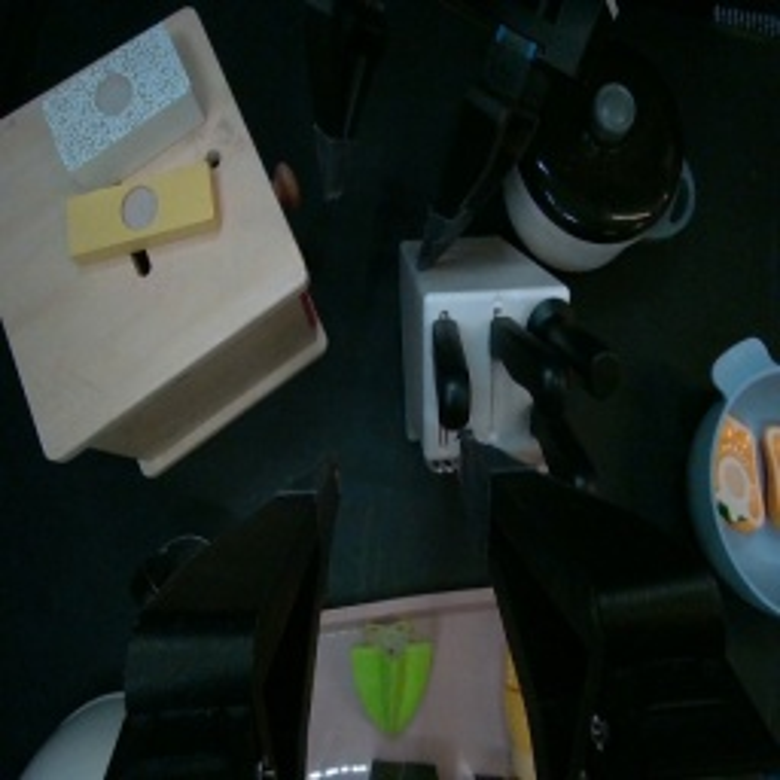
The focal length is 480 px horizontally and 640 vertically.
distance between the yellow wooden egg block at (178, 205) and the pale wooden box at (111, 358) = 6.6 cm
est. length of the yellow wooden egg block at (178, 205) = 7.3 cm
